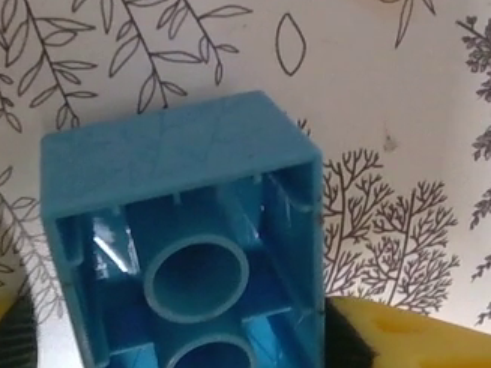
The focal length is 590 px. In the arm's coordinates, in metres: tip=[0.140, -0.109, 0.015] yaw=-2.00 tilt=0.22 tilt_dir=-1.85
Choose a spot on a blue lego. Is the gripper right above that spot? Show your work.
Blue lego: pixel (182, 211)
Spot straight below the gripper: (173, 324)
Error right in the image ≈ -0.001 m
Error up in the image ≈ 0.028 m
Image right, in the arm's axes = (cos(yaw), sin(yaw)) = (cos(-2.00), sin(-2.00)) = (-0.416, -0.909)
Image up, in the arm's axes = (-sin(yaw), cos(yaw)) = (0.909, -0.416)
Move = error right × image right + error up × image up = -0.001 × (-0.416, -0.909) + 0.028 × (0.909, -0.416) = (0.026, -0.011) m
Goal = tip + move = (0.140, -0.109) + (0.026, -0.011) = (0.166, -0.120) m
Distance to move = √(0.026² + (-0.011)²) = 0.028 m
Lined up (within 0.02 m)? 0.028 ≥ 0.02, so no
